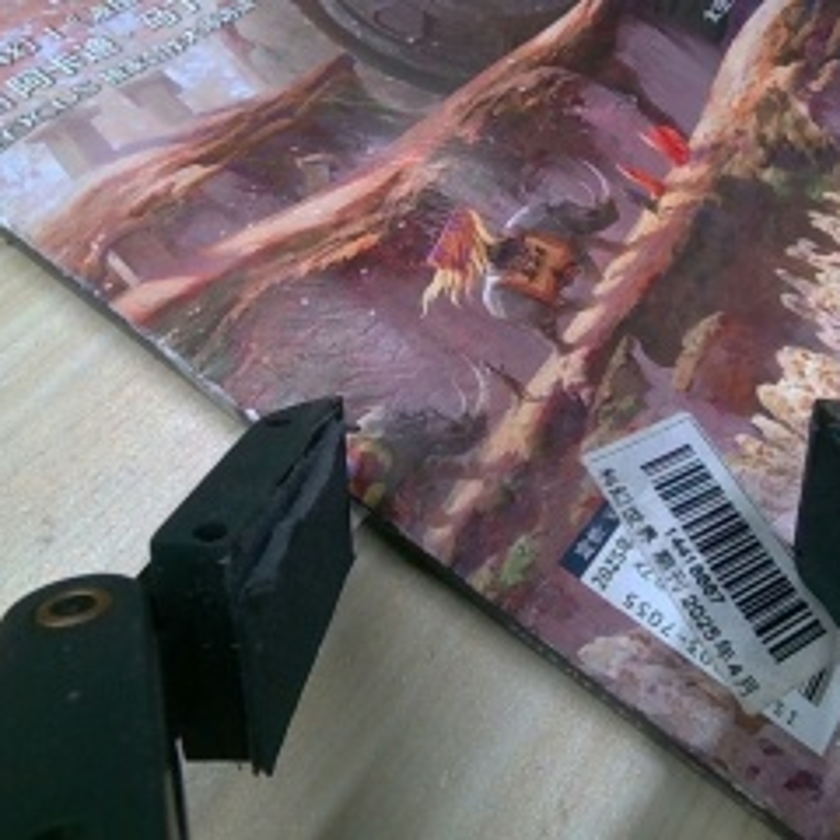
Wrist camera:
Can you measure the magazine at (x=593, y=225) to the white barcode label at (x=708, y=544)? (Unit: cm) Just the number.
6.2
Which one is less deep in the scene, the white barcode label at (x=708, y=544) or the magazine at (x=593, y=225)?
white barcode label
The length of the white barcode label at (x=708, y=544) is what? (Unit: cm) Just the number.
4.1
